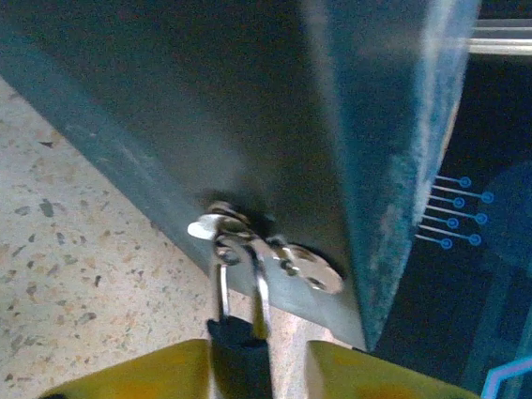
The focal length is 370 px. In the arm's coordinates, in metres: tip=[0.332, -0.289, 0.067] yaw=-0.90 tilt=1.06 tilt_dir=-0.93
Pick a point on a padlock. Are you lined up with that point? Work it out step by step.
Padlock: pixel (242, 375)
Going straight down, the gripper lands at: (109, 291)
Error right in the image ≈ -0.012 m, after correcting for the viewing angle (in raw pixels, the point is right of the landing spot)
Error up in the image ≈ 0.009 m, after correcting for the viewing angle (in raw pixels, the point is below the landing spot)
Image right, in the arm's axes = (cos(yaw), sin(yaw)) = (cos(-0.90), sin(-0.90)) = (0.622, -0.783)
Image up, in the arm's axes = (-sin(yaw), cos(yaw)) = (0.783, 0.622)
Move = error right × image right + error up × image up = -0.012 × (0.622, -0.783) + 0.009 × (0.783, 0.622) = (0.000, 0.015) m
Target = tip + move = (0.332, -0.289) + (0.000, 0.015) = (0.332, -0.274) m
Distance to move = √(0.000² + 0.015²) = 0.015 m
Lined up (within 0.02 m)? 0.015 < 0.02, so yes
